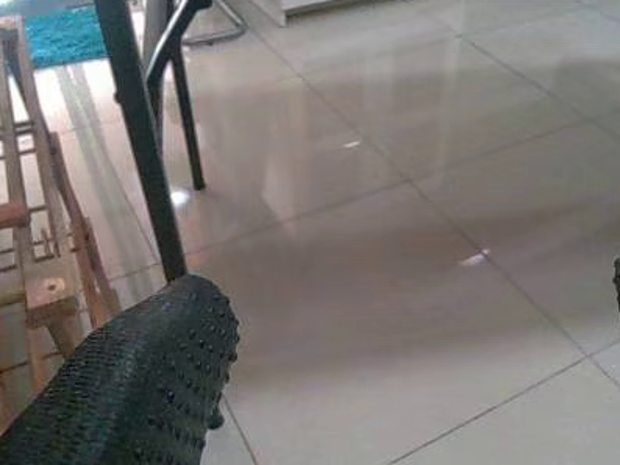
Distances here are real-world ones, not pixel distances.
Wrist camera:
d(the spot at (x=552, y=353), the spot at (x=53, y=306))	750 mm
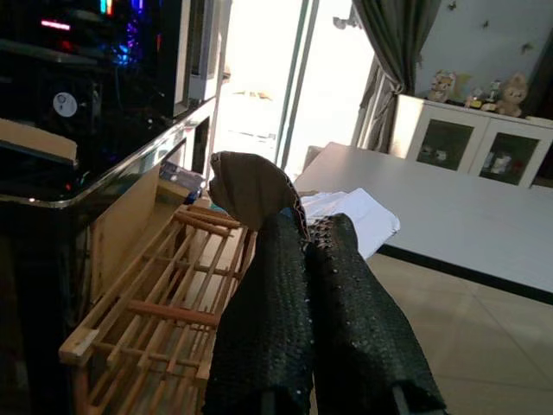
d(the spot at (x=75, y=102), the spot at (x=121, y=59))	390 mm
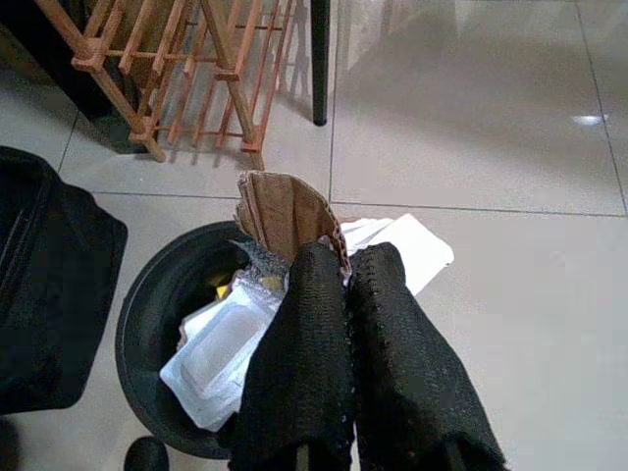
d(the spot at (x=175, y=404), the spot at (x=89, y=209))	347 mm
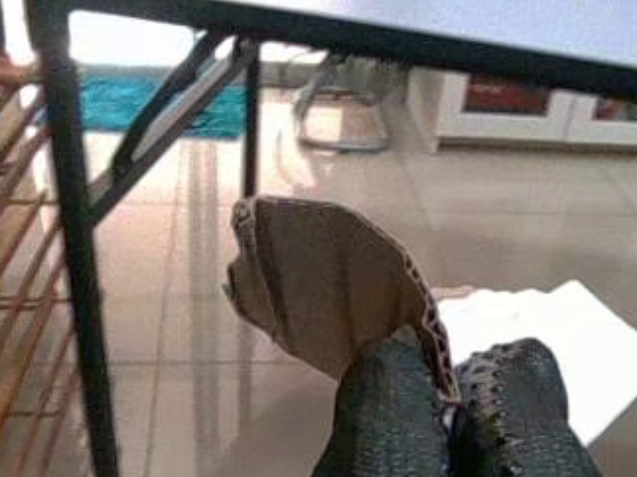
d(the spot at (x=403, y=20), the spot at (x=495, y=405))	521 mm
